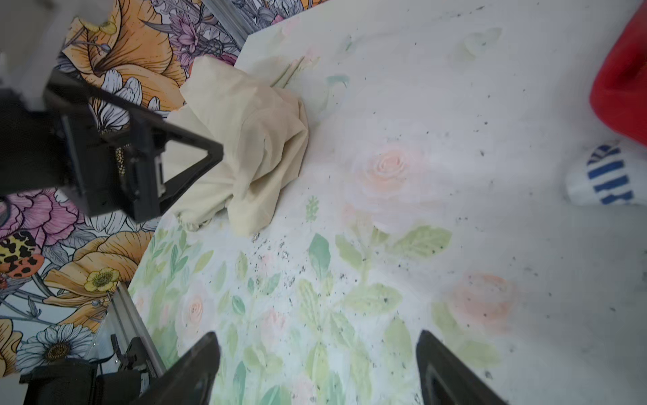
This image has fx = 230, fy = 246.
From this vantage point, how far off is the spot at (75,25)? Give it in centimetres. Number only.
44.1
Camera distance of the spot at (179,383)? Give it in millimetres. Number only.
67
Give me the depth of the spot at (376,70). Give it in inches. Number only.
12.8
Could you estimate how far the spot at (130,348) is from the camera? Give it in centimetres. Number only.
40.2
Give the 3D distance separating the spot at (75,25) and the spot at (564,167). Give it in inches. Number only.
30.6
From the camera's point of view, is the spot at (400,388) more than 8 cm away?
yep
